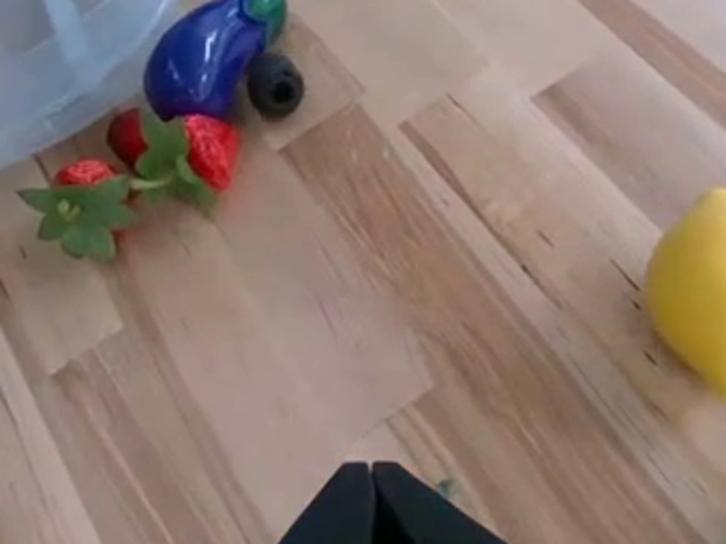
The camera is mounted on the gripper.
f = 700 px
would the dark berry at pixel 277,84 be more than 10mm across Yep
